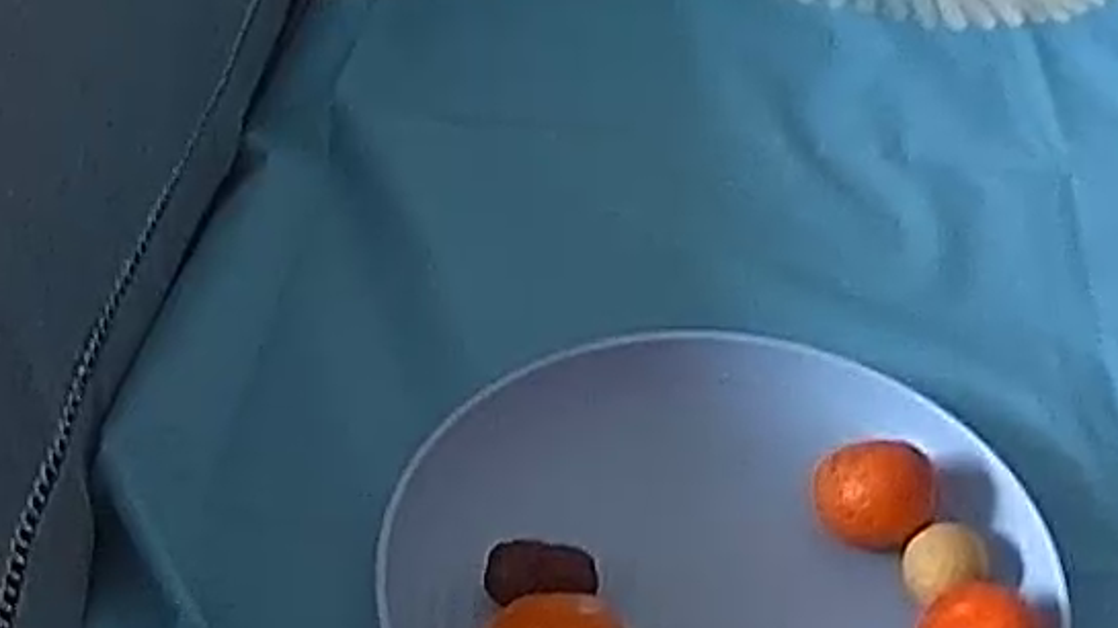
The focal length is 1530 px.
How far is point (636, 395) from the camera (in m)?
0.485
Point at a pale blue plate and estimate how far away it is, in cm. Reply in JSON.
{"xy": [665, 454], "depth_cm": 47.7}
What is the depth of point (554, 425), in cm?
47.3
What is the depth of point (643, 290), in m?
0.548
